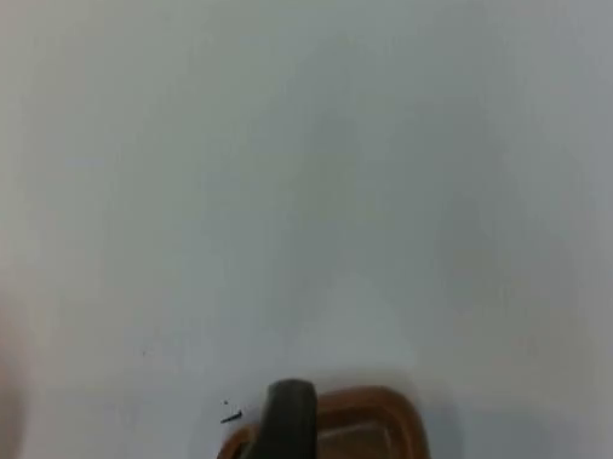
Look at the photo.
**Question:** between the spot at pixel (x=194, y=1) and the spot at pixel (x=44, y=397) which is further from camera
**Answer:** spot at pixel (x=194, y=1)

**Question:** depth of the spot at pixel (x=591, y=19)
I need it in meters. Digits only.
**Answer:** 0.392

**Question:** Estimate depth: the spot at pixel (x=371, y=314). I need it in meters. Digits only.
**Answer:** 0.359

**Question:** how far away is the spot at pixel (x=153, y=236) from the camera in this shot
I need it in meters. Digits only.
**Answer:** 0.382

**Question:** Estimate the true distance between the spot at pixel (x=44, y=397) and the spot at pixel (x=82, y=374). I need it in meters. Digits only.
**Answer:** 0.022

